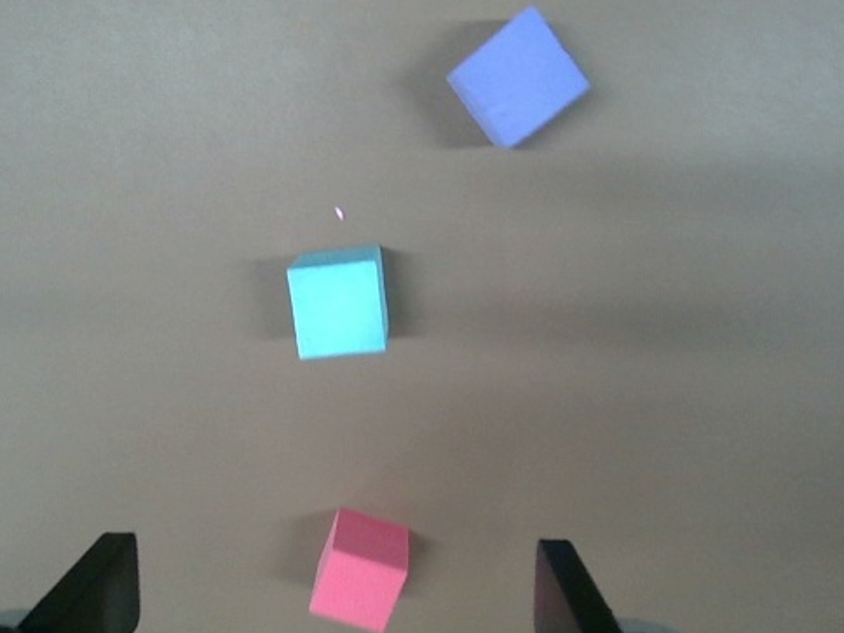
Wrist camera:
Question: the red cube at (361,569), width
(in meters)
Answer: 0.07 m

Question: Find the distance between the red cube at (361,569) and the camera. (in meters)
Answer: 0.51 m

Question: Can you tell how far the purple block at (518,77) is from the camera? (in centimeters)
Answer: 40 cm

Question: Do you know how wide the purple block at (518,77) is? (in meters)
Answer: 0.07 m

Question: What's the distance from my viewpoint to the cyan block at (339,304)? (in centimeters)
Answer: 45 cm

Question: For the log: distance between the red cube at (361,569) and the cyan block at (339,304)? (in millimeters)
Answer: 209 mm

